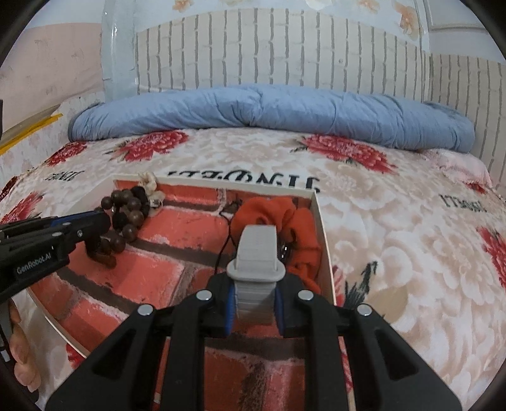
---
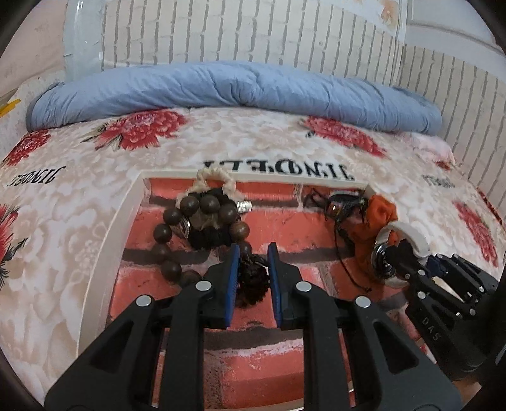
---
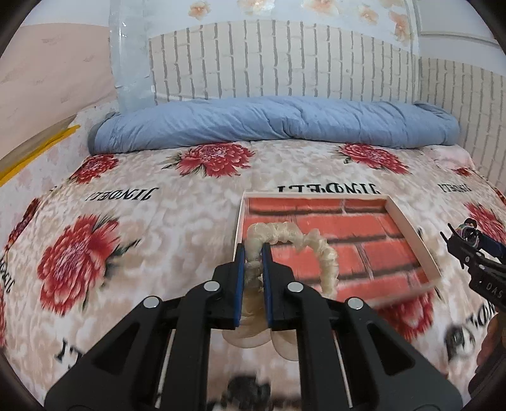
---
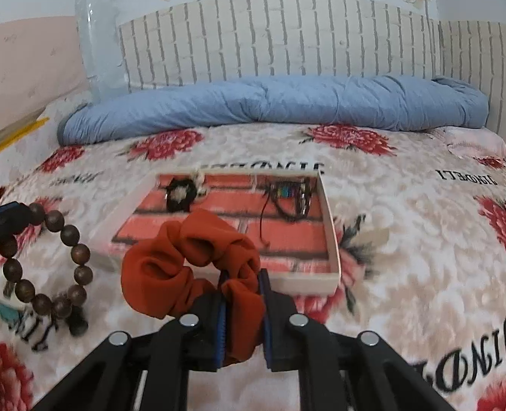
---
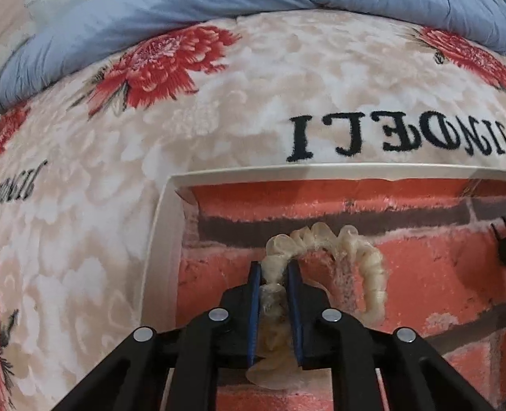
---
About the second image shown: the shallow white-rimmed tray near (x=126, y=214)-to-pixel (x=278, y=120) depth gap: 0.344 m
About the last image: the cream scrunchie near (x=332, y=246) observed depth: 0.124 m
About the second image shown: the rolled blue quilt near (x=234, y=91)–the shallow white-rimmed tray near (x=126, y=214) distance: 0.499 m
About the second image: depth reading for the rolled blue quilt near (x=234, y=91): 0.526 m
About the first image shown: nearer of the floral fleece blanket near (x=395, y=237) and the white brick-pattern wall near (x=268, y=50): the floral fleece blanket
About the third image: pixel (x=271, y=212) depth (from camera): 0.378 m
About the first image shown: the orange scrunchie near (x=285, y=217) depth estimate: 0.159 m
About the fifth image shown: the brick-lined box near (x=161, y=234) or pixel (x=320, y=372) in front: pixel (x=320, y=372)
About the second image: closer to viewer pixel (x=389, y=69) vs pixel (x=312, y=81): pixel (x=312, y=81)
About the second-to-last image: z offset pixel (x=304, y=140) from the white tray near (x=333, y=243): 0.363 m
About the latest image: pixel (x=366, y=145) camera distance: 0.168 m
